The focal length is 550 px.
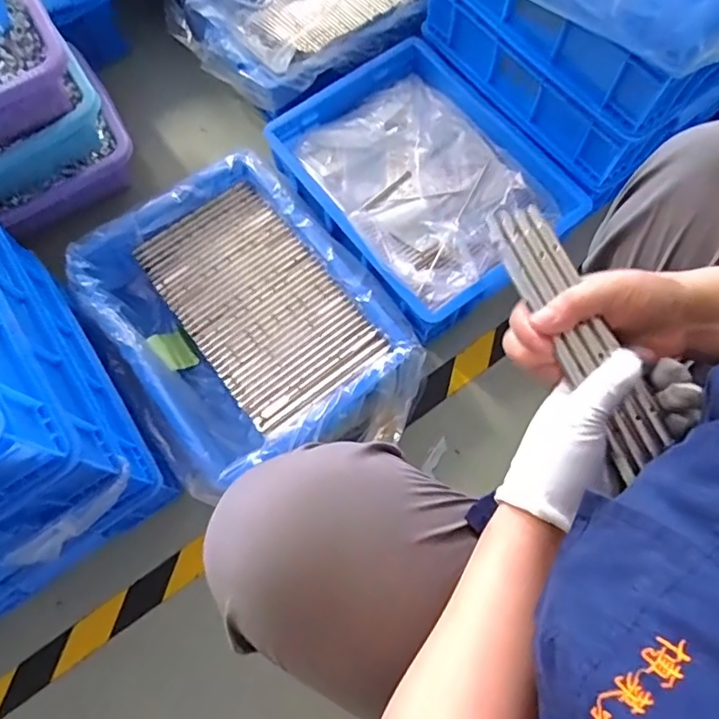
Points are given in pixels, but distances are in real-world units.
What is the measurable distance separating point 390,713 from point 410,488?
0.14 metres

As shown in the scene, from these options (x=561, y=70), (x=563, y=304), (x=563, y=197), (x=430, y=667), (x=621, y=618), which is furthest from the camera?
(x=563, y=197)

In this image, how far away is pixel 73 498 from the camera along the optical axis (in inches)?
21.16

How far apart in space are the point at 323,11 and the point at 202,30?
21.6cm

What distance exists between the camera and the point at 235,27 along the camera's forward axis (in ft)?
2.85

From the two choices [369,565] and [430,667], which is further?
[369,565]

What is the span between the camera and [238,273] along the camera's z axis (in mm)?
795

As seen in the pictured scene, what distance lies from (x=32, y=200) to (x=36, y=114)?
149 mm

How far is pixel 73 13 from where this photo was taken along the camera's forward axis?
902 mm

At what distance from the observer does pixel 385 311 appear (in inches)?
28.96

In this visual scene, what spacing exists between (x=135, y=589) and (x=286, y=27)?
882 mm

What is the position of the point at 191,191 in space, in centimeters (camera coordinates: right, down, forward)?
(-24.5, -24.4, 79.4)

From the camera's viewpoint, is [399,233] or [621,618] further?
[399,233]

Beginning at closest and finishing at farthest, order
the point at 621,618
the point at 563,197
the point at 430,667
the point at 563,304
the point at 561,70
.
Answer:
the point at 621,618, the point at 430,667, the point at 563,304, the point at 561,70, the point at 563,197

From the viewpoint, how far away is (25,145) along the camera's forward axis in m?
0.75

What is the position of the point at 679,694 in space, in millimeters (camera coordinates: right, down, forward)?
(98, 102, 167)

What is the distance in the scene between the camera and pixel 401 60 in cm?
88.5

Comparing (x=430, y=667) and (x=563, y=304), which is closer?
(x=430, y=667)

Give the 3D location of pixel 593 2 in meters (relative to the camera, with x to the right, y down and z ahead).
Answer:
(0.246, -0.376, 0.583)

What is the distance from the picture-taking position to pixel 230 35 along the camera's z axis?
88.3 centimetres

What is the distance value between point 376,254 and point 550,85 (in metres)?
0.32

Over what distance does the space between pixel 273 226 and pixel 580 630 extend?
72.2 cm

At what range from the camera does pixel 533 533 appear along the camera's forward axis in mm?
305
